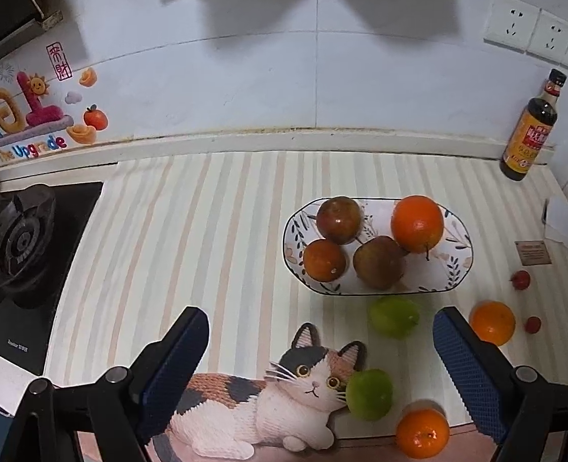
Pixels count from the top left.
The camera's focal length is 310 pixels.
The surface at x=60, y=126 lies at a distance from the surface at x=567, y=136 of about 1130 mm.
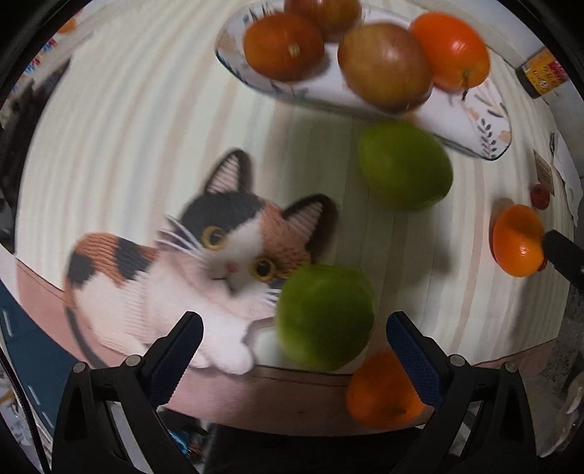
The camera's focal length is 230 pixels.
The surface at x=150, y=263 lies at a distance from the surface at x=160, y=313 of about 39 mm.
